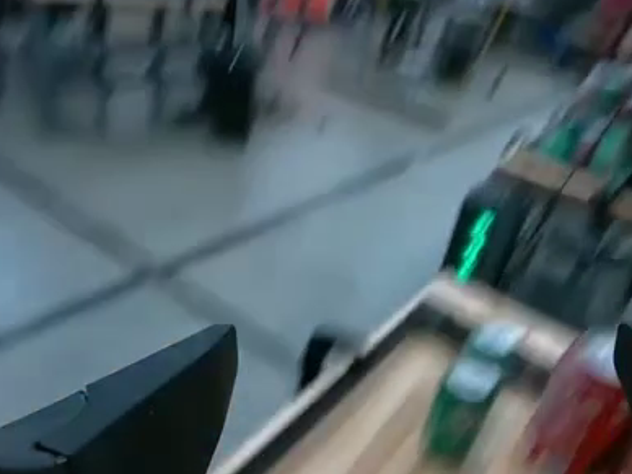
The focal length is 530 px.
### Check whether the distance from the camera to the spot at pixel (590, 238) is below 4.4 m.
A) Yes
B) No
A)

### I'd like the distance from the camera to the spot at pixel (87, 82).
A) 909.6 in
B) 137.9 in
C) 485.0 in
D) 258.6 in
B)

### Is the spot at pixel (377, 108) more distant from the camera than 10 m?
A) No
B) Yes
A)

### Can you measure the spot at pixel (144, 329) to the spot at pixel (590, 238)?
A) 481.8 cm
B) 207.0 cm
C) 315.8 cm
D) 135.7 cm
B)

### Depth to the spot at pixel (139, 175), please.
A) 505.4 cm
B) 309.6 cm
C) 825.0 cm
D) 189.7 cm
B)

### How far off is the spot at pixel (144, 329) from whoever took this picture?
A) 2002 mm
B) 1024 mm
A)

